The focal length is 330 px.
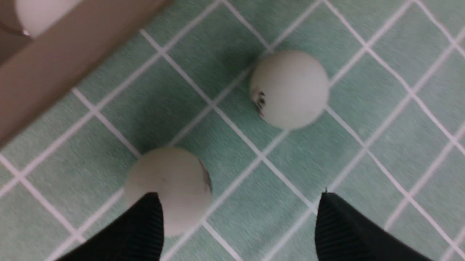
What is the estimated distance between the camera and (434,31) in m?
0.221

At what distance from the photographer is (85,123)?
171 millimetres

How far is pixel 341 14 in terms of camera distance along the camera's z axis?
20.9 centimetres

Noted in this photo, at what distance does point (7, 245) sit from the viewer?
6.18 inches

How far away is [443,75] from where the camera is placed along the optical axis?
0.217 m

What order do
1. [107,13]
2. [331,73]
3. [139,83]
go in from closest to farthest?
1. [107,13]
2. [139,83]
3. [331,73]

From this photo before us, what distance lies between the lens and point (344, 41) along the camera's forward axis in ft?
0.677

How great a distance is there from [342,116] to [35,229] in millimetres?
177

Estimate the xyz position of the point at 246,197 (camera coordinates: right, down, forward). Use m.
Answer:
(0.007, 0.035, 0.181)

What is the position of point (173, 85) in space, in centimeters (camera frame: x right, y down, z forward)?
(-3.3, -2.8, 18.2)

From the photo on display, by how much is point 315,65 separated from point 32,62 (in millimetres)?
124

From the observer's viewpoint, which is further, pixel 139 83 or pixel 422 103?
pixel 422 103

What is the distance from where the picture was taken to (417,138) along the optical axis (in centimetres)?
20.6

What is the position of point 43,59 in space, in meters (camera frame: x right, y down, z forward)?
(-0.048, -0.019, 0.084)

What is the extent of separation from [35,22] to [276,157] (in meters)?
0.135

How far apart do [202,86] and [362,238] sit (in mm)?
125

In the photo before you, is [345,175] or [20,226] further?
[345,175]

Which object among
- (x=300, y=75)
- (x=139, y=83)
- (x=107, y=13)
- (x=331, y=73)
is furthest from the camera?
(x=331, y=73)

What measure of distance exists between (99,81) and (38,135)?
4.0cm

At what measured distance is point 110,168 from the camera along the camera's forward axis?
17.0 centimetres

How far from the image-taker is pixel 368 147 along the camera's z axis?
7.83 inches

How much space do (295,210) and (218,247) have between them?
47mm

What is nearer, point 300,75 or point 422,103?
point 300,75
